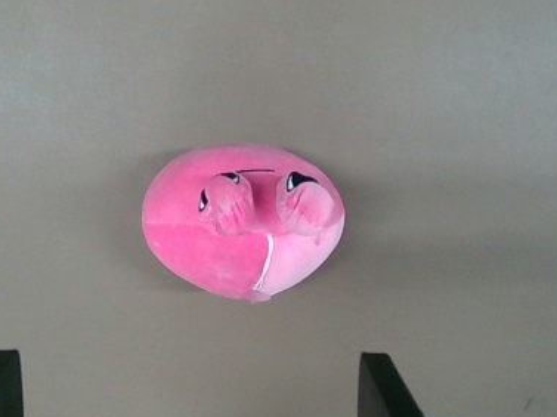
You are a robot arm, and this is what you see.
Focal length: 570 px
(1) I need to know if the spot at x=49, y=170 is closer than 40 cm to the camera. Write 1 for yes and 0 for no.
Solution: 0
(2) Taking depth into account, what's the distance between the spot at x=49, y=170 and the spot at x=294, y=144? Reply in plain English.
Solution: It's about 26.4 cm.
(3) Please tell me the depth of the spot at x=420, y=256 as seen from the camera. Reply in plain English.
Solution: I'd say 65.9 cm.
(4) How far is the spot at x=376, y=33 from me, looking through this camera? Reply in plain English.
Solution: About 61.6 cm.
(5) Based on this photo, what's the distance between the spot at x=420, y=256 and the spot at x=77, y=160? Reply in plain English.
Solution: The distance is about 39.0 cm.
